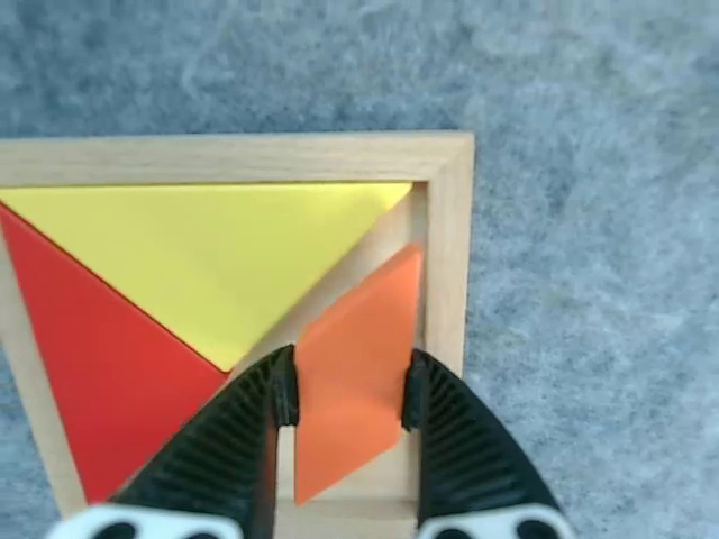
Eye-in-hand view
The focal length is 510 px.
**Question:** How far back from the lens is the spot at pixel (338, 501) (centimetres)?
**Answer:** The spot at pixel (338, 501) sits about 15.9 cm away.

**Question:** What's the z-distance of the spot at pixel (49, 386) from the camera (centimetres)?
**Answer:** Somewhere near 13.7 cm.

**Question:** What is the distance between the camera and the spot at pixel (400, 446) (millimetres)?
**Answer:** The spot at pixel (400, 446) sits about 151 mm away.

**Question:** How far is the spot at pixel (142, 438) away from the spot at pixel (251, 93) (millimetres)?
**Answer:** Roughly 98 mm.

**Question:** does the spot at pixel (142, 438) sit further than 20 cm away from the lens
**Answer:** No.

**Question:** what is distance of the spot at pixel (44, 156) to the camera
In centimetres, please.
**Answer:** Close to 11.5 cm.

